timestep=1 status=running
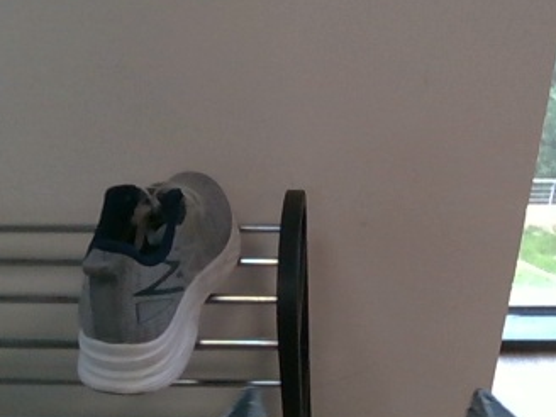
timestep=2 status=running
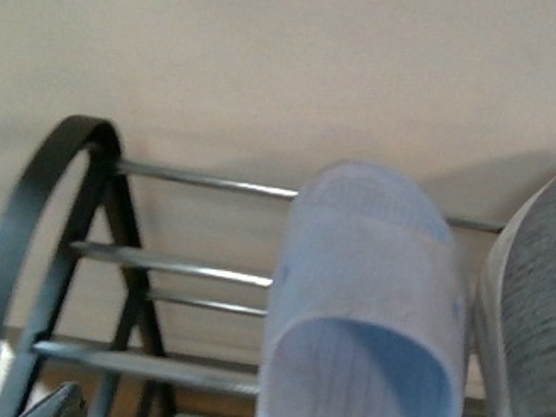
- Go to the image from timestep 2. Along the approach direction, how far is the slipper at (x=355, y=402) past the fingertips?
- About 6.4 inches
